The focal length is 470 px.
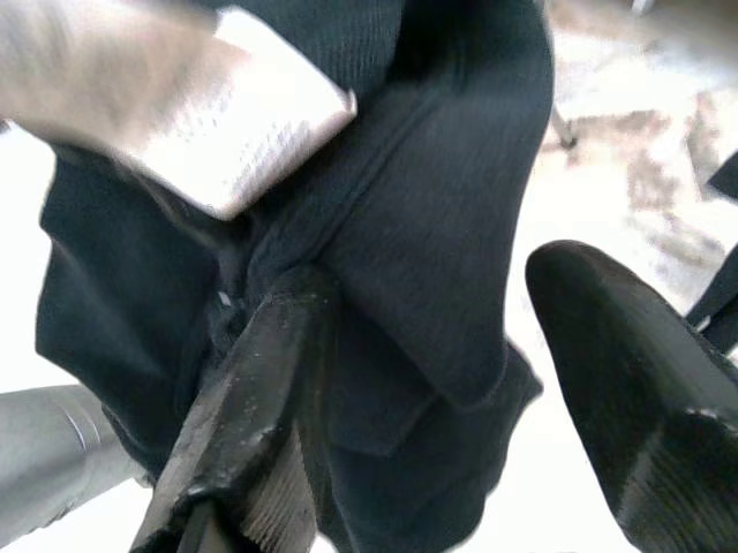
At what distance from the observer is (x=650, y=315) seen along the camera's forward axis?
2.62 inches

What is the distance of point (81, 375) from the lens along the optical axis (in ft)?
0.507

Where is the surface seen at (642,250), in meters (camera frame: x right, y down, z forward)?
(0.519, -0.039, 0.883)

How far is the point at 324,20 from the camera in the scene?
79mm

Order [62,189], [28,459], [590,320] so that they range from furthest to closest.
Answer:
[28,459] > [62,189] > [590,320]

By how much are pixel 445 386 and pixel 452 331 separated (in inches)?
0.52

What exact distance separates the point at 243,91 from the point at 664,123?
3.955ft

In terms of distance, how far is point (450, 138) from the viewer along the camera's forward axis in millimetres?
94

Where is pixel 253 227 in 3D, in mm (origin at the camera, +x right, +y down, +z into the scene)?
(-24, -9, 97)

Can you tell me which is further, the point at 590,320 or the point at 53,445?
the point at 53,445

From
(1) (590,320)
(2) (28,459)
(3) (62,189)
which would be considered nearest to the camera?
(1) (590,320)

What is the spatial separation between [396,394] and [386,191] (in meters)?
0.049

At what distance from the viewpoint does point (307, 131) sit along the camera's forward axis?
0.083 m

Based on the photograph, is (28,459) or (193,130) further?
(28,459)

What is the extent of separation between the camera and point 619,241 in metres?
0.897

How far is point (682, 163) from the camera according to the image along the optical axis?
0.972 m

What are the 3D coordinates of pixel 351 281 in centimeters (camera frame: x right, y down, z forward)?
(-0.4, 0.2, 9.4)

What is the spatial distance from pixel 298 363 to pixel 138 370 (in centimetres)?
11.0

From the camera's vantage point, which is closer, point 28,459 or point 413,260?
point 413,260

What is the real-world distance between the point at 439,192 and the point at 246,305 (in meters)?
0.052

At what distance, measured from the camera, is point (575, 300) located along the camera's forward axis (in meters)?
0.082

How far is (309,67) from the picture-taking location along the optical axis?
3.06 inches
